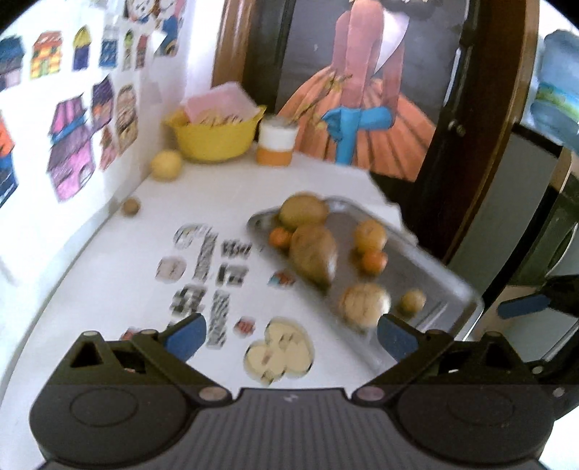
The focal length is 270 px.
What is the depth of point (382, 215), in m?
0.467
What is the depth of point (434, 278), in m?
0.337
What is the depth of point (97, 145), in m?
0.245
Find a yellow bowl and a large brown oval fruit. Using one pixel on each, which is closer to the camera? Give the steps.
Yellow bowl: pixel (203, 142), depth ≈ 46.7 cm
Large brown oval fruit: pixel (300, 209), depth ≈ 35.6 cm
Comparison: 35.6 < 46.7
Answer: large brown oval fruit
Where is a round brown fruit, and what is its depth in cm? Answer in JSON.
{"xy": [371, 237], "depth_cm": 34.3}
